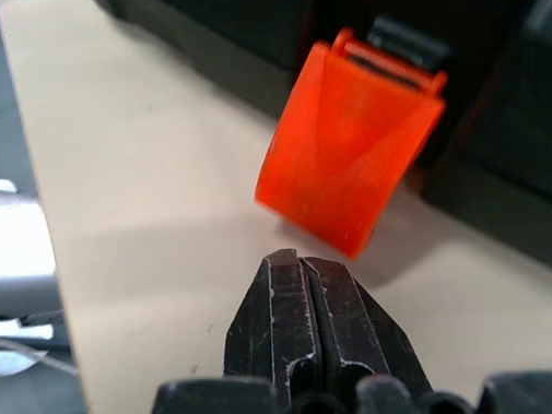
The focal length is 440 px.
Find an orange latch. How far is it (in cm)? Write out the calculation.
Position in the image: (363, 111)
Opposite edges: (304, 226), (389, 56)
Span in the image = √((389 − 304)² + (226 − 56)²) = 190 px
Actual span ≈ 3.9 cm
Distance = focal length × actual span / span in the image = 440 × 3.9 / 190 = 9.0 cm
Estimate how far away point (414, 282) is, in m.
0.106
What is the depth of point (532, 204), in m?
0.092
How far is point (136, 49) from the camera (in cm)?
14.5
